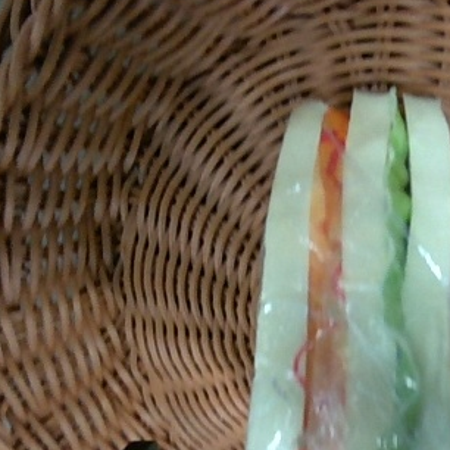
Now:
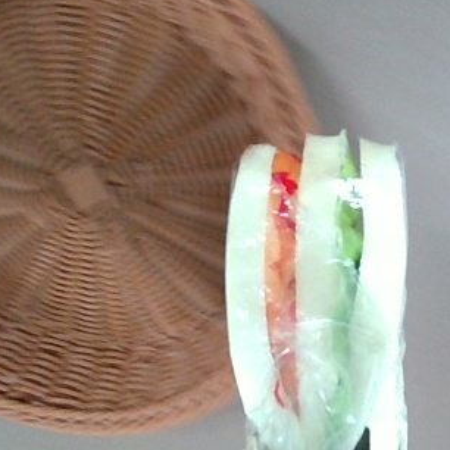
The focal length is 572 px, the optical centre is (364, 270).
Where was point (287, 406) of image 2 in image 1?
moved
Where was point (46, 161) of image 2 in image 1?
hidden
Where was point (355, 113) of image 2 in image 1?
out of view
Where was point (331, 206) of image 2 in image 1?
moved
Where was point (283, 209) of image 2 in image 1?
moved
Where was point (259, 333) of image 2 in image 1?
moved
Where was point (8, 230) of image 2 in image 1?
[234, 352]
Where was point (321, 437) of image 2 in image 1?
moved
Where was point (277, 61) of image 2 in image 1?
out of view
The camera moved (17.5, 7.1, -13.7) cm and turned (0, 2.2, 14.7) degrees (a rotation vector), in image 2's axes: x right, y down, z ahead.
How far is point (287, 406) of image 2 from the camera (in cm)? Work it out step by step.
Same point in image 1: it moved, so can't triangulate
Estimated depth: about 14.4 cm
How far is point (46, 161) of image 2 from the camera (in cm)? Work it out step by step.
Same point in image 1: hidden, so can't triangulate
Estimated depth: about 34.3 cm
